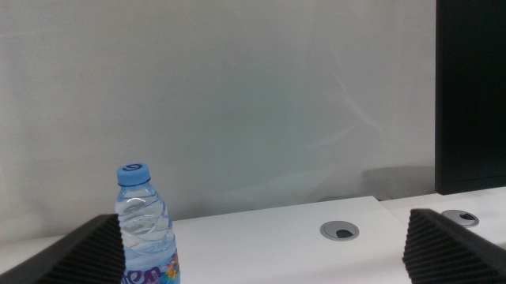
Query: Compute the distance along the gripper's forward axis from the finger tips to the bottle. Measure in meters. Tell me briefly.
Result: 0.194 metres forward.
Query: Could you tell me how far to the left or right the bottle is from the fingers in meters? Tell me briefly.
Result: My estimate is 0.109 metres left.
